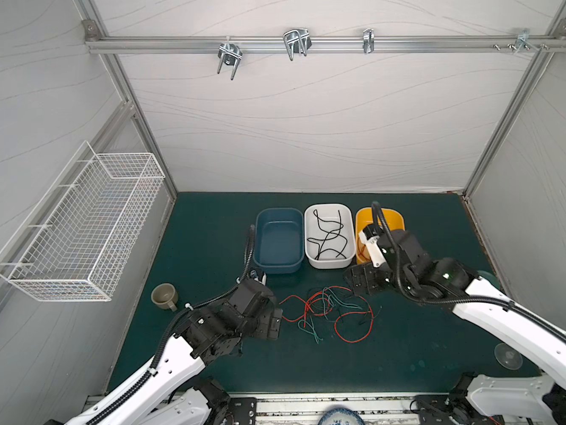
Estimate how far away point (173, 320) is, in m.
0.523
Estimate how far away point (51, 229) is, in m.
0.632
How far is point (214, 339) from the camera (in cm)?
49.5
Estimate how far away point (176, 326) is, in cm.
51.0
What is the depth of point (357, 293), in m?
0.677
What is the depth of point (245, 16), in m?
0.786
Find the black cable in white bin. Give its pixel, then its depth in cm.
(336, 233), 109.4 cm
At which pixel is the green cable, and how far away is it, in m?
(308, 328), 0.885 m
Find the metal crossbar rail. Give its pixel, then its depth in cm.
(283, 44), 68.4 cm
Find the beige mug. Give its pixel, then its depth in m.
(164, 295), 0.930 m
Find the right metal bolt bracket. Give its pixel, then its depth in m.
(522, 41), 0.781 m
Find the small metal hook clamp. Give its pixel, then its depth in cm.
(368, 45), 79.3 cm
